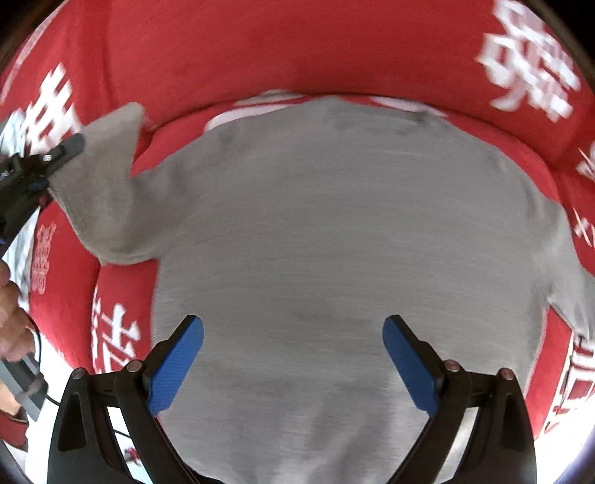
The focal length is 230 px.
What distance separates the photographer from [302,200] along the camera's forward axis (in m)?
0.21

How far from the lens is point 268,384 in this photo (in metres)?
0.17

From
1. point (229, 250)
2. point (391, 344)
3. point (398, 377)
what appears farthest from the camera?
point (229, 250)

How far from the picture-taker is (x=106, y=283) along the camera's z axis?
25.1 centimetres

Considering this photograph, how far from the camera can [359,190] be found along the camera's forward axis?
0.20m

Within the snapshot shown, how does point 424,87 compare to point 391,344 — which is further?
point 424,87

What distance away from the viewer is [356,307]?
0.18m

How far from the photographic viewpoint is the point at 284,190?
8.46 inches

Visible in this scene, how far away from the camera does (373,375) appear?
15.9cm

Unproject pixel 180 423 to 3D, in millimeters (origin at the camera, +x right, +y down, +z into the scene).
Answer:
(-111, 173, 167)

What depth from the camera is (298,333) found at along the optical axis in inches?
7.07

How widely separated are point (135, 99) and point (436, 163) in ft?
1.48

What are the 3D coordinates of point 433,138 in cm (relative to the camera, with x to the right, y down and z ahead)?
(16.7, -13.3, 20.5)

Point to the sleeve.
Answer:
(108, 179)

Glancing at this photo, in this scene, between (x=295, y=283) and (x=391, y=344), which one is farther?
(x=295, y=283)

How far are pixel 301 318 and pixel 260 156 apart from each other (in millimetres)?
171

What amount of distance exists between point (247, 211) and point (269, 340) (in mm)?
121

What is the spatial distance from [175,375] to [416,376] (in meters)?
0.10
